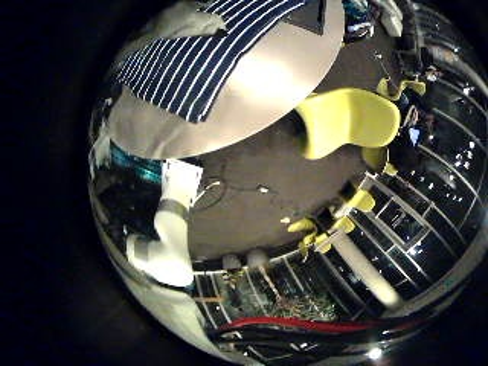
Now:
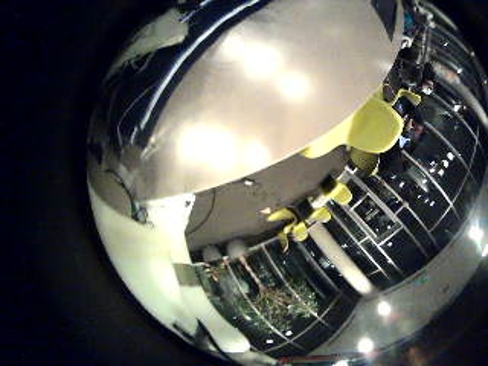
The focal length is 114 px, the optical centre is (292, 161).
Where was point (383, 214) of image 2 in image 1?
[412, 219]
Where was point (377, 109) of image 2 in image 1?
[368, 101]
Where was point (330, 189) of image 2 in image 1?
[351, 196]
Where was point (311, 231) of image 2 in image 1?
[335, 242]
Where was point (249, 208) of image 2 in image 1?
[267, 217]
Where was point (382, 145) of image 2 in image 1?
[384, 138]
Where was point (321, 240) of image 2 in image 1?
[345, 251]
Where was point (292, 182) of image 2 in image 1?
[308, 190]
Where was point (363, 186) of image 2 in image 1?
[388, 192]
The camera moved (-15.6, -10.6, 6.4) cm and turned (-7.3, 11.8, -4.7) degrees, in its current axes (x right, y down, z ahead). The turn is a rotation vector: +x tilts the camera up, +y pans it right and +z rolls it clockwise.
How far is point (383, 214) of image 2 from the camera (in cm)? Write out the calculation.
In image 1: (412, 219)
Lens distortion: too large to triangulate
Estimated depth: about 485.6 cm
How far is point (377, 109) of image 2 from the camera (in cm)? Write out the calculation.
In image 1: (368, 101)
Lens distortion: too large to triangulate
Estimated depth: about 63.3 cm
